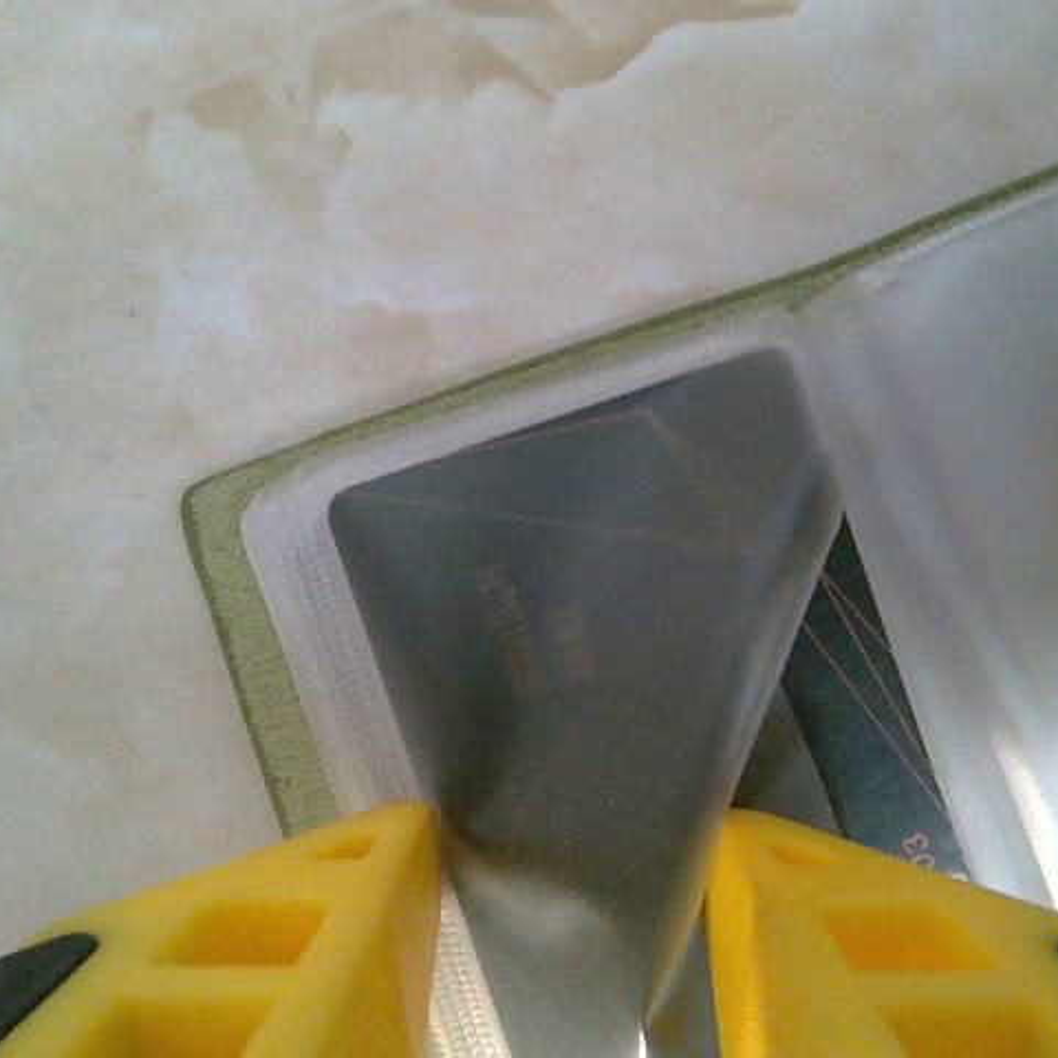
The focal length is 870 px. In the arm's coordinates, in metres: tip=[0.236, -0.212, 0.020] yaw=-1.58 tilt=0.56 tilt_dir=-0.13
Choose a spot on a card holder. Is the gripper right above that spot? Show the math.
Card holder: at (225, 598)
Spot straight below the gripper: (570, 838)
Error right in the image ≈ -0.042 m
Error up in the image ≈ 0.028 m
Image right, in the arm's axes = (cos(yaw), sin(yaw)) = (cos(-1.58), sin(-1.58)) = (-0.009, -1.000)
Image up, in the arm's axes = (-sin(yaw), cos(yaw)) = (1.000, -0.009)
Move = error right * image right + error up * image up = -0.042 * (-0.009, -1.000) + 0.028 * (1.000, -0.009) = (0.028, 0.042) m
Goal = tip + move = (0.236, -0.212) + (0.028, 0.042) = (0.264, -0.170) m
Length of the move = sqrt(0.028^2 + 0.042^2) = 0.050 m
Lined up (within 0.02 m)? 0.050 >= 0.02, so no
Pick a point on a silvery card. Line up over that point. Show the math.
Silvery card: at (563, 640)
Spot straight below the gripper: (570, 838)
Error right in the image ≈ -0.001 m
Error up in the image ≈ 0.023 m
Image right, in the arm's axes = (cos(yaw), sin(yaw)) = (cos(-1.58), sin(-1.58)) = (-0.009, -1.000)
Image up, in the arm's axes = (-sin(yaw), cos(yaw)) = (1.000, -0.009)
Move = error right * image right + error up * image up = -0.001 * (-0.009, -1.000) + 0.023 * (1.000, -0.009) = (0.023, 0.001) m
Goal = tip + move = (0.236, -0.212) + (0.023, 0.001) = (0.259, -0.211) m
Length of the move = sqrt(0.023^2 + 0.001^2) = 0.023 m
Lined up to begin with (within 0.02 m)? 0.023 >= 0.02, so no
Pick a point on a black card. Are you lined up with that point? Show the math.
Black card: at (858, 739)
Spot straight below the gripper: (570, 838)
Error right in the image ≈ 0.034 m
Error up in the image ≈ 0.011 m
Image right, in the arm's axes = (cos(yaw), sin(yaw)) = (cos(-1.58), sin(-1.58)) = (-0.009, -1.000)
Image up, in the arm's axes = (-sin(yaw), cos(yaw)) = (1.000, -0.009)
Move = error right * image right + error up * image up = 0.034 * (-0.009, -1.000) + 0.011 * (1.000, -0.009) = (0.011, -0.034) m
Goal = tip + move = (0.236, -0.212) + (0.011, -0.034) = (0.247, -0.246) m
Length of the move = sqrt(0.011^2 + (-0.034)^2) = 0.036 m
Lined up (within 0.02 m)? 0.036 >= 0.02, so no
